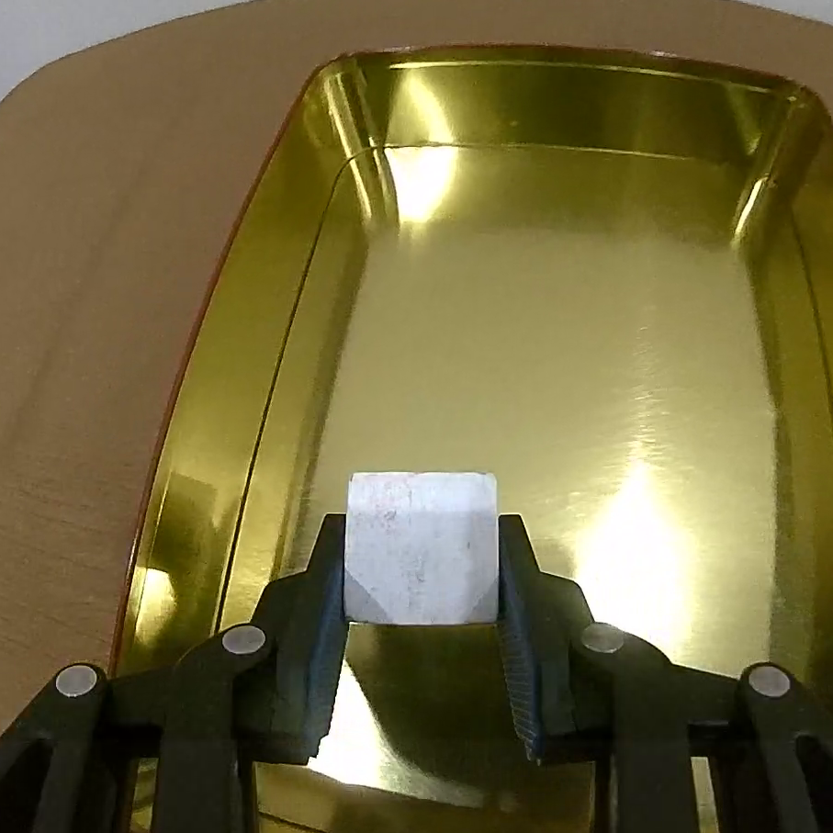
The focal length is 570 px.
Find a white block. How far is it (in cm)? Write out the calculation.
Pixel: (419, 532)
Endpoints: (344, 548), (497, 548)
Span in pixels = 497 - 344 = 153 px
Real span ≈ 2.9 cm
Distance = focal length × real span / span in pixels = 570 × 2.9 / 153 = 10.8 cm
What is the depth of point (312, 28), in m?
0.273
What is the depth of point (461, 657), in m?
0.134
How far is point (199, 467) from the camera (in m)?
0.137
